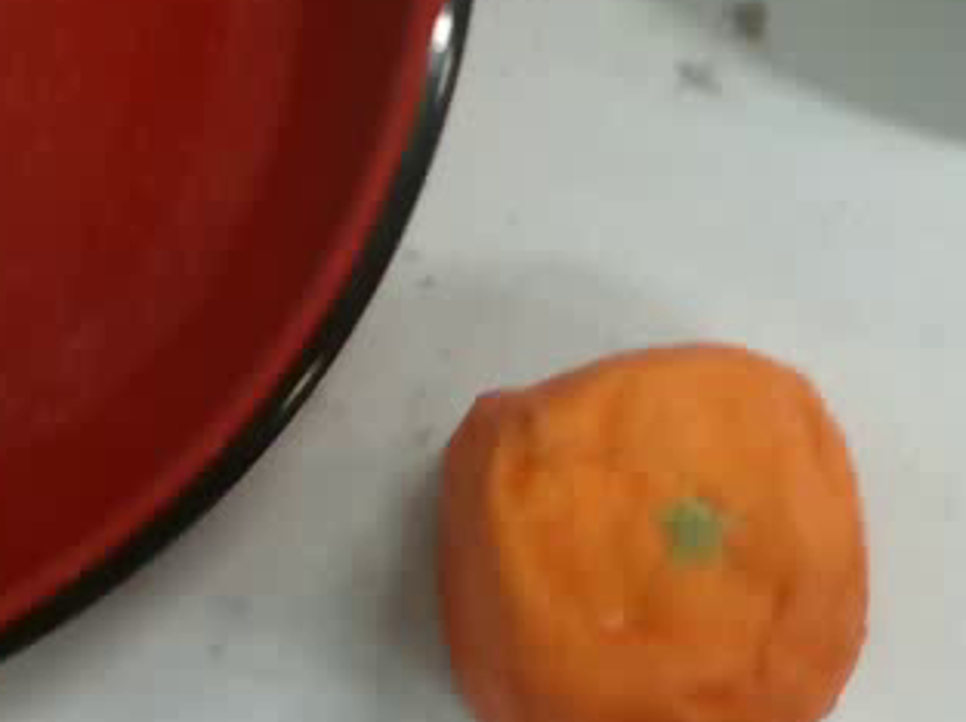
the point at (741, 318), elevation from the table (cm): 0.0
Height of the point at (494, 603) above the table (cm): 4.4
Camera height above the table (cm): 27.8
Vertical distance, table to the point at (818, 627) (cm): 4.8
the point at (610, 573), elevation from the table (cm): 4.9
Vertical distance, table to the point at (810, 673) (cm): 4.8
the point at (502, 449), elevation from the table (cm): 4.5
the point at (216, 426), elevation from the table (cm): 3.5
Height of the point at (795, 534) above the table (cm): 4.8
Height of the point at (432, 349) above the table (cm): 0.0
